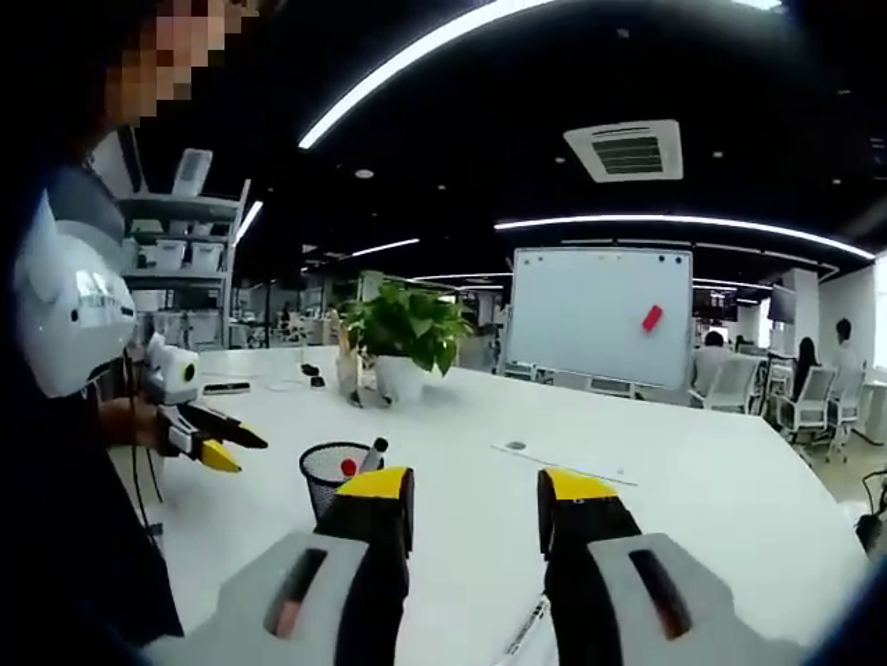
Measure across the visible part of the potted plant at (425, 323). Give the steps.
Real span ≈ 28.1 cm
Endpoints: (374, 357), (455, 304)
Span in the image = √((455 − 374)² + (357 − 304)²) = 97 px
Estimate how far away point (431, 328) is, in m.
0.765
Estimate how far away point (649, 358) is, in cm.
113.1
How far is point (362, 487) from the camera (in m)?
0.085
